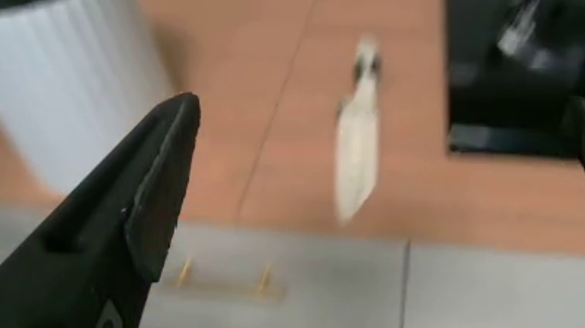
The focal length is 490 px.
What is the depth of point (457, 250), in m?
0.433
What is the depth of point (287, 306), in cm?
40.2
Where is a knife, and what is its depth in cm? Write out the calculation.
Pixel: (358, 132)
Edges: (336, 130), (379, 131)
Span in the image = √((379 - 336)² + (131 - 130)²) = 43 px
Actual span ≈ 4.6 cm
Depth = focal length · actual span / span in the image = 490 · 4.6 / 43 = 52.4 cm
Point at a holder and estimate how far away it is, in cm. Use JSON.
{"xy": [53, 55], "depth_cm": 37.9}
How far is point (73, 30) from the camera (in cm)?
37.8
